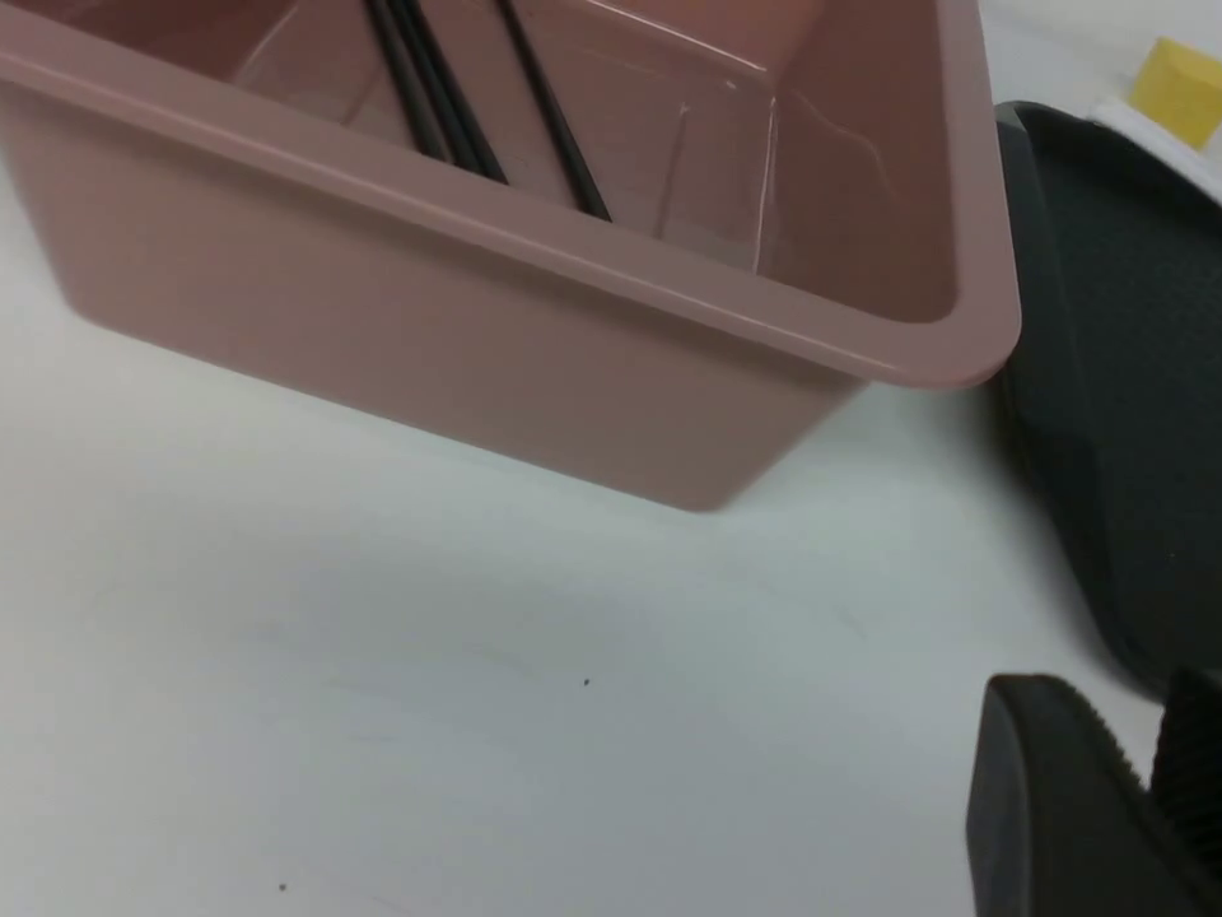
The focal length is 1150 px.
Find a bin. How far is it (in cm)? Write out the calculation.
Pixel: (565, 369)
Opposite edges: (46, 255), (1011, 255)
Span in the image = 1011 - 46 = 965 px
Actual span ≈ 20.1 cm
Depth = focal length * actual span / span in the image = 1150 * 20.1 / 965 = 24.0 cm
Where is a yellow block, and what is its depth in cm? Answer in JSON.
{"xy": [1181, 88], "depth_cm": 51.6}
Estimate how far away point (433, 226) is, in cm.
19.5
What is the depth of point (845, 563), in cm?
29.6
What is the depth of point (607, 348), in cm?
22.9
